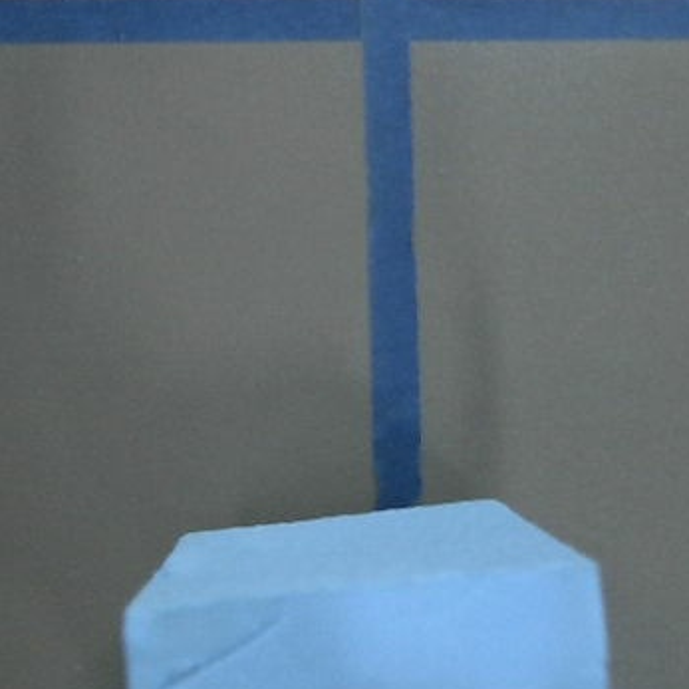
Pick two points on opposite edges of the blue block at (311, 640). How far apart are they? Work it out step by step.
Physical size ≈ 6.0 cm
Edges: (126, 640), (604, 640)
Size in pixels = 604 - 126 = 478 px
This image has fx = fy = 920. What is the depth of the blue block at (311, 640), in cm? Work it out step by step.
Depth = focal length · physical size / size in pixels = 920 · 6.0 / 478 = 11.5 cm
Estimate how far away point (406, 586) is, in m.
0.116
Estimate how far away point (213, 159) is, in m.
0.191
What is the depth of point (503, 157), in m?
0.195
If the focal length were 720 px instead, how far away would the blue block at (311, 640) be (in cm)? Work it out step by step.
Depth = focal length · physical size / size in pixels = 720 · 6.0 / 478 = 9.0 cm
